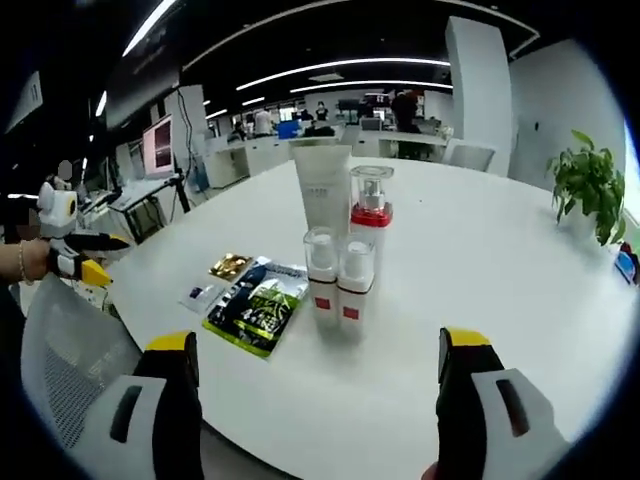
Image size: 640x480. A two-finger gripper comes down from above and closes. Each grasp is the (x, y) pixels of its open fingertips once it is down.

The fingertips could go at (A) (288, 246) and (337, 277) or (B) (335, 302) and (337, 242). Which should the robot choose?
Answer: B

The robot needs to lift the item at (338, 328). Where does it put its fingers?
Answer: [[296, 269], [381, 265]]

